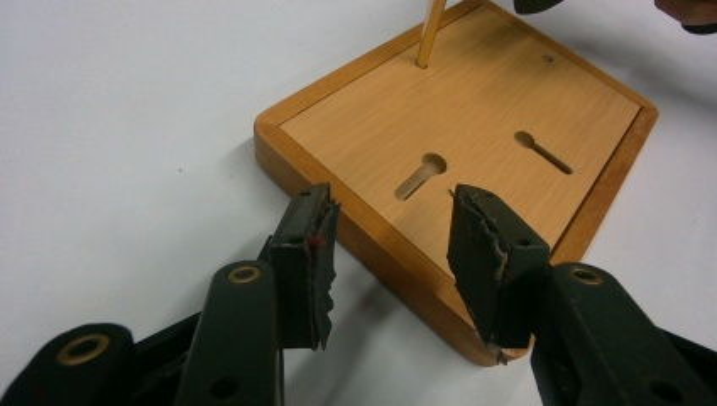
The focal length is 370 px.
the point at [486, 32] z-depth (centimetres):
19.7
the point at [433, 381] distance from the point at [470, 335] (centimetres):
2.1
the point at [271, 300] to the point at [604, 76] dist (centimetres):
21.5
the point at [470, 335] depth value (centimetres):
11.2
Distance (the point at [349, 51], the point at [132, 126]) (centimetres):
11.3
